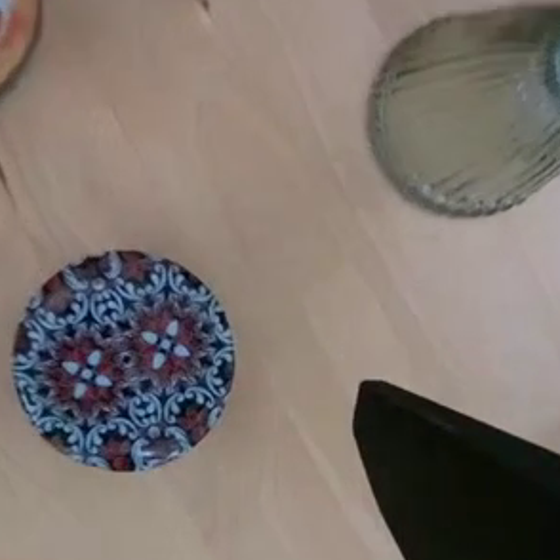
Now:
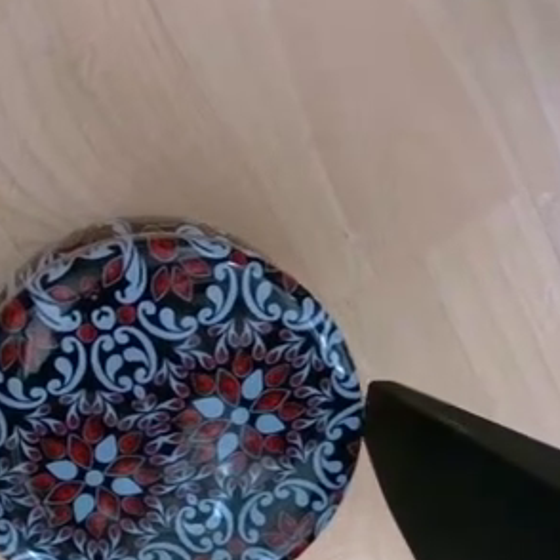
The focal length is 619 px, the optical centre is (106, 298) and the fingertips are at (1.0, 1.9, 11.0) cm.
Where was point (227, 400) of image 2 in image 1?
[159, 334]
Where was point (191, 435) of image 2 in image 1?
[139, 352]
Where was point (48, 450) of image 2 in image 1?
[64, 354]
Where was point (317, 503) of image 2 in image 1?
[208, 403]
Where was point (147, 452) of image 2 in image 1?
[115, 360]
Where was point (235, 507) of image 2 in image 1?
[162, 400]
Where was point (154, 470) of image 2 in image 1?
[119, 372]
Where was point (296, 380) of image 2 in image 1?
[196, 327]
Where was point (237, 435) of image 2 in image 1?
[164, 355]
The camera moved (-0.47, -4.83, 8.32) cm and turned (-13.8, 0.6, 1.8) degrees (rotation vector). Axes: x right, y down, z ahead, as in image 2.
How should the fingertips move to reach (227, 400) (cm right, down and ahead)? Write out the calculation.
In image 1: (159, 334)
Lens distortion: small
Corrected for the turn = (159, 334) rotated by (13.8, -0.6, -1.8) degrees = (152, 182)
Shift in y = 182 - 400 = -218 px
Pixels from centre = 182 - 298 = -116 px
Depth = (focal length · move down - pixels from centre · move ahead) / shift = (619 · (-4.83) - (-116) · 8.32) / (-218) = (-2989.77 - (-965.12)) / (-218) = -2024.65 / (-218) = 9.3 cm
Right of the camera = (x - centre x) · depth / focal length = (227 - 106) · 9.3 / 619 = 1.8 cm
Down from the camera = (y - centre y) · depth / focal length = (400 - 298) · 9.3 / 619 = 1.5 cm
Offset = (right, down, depth) - fingertips = (1.8, 1.5, 9.3) - (1.0, 1.9, 11.0) = (0.8, -0.4, -1.7) cm
Would closing now pinch that exact spot? yes
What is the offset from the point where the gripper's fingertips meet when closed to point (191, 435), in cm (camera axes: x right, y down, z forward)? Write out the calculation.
In image 1: (139, 352)
Lens distortion: small
Corrected for the turn = (139, 352) rotated by (13.8, -0.6, -1.8) degrees = (132, 201)
Shift in y = 201 - 435 = -234 px
Pixels from centre = 201 - 298 = -97 px
Depth = (focal length · move down - pixels from centre · move ahead) / shift = (619 · (-4.83) - (-97) · 8.32) / (-234) = (-2989.77 - (-807.04)) / (-234) = -2182.73 / (-234) = 9.3 cm
Right of the camera = (x - centre x) · depth / focal length = (191 - 106) · 9.3 / 619 = 1.3 cm
Down from the camera = (y - centre y) · depth / focal length = (435 - 298) · 9.3 / 619 = 2.1 cm
Offset = (right, down, depth) - fingertips = (1.3, 2.1, 9.3) - (1.0, 1.9, 11.0) = (0.3, 0.2, -1.7) cm
Would closing now pinch that exact spot? yes
